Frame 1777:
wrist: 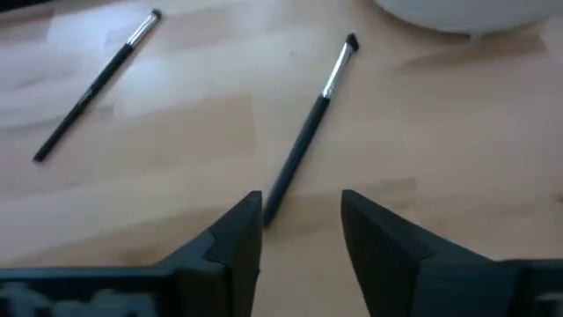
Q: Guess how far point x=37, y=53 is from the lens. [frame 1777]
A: 23.2 cm
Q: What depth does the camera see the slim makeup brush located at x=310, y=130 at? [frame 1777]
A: 16.5 cm
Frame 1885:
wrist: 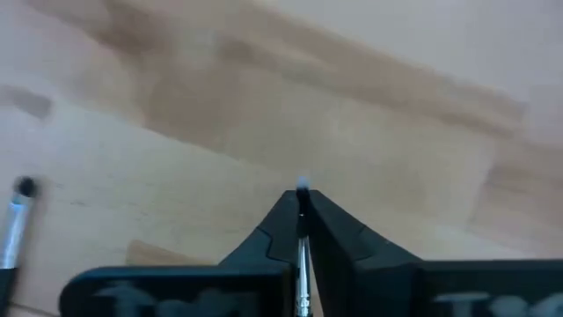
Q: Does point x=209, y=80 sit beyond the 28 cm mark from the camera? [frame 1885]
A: No
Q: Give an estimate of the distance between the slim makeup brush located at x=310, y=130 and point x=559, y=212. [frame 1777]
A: 12.5 cm
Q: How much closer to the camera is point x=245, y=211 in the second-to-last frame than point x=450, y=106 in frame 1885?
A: 2.5 cm
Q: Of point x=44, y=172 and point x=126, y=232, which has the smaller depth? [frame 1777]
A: Point x=126, y=232
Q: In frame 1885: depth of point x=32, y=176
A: 11.5 cm
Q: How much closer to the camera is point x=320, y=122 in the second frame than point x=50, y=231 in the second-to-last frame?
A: 6.0 cm
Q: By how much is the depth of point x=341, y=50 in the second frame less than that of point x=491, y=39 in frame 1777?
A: 6.1 cm
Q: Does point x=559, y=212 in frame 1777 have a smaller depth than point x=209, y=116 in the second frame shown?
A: No
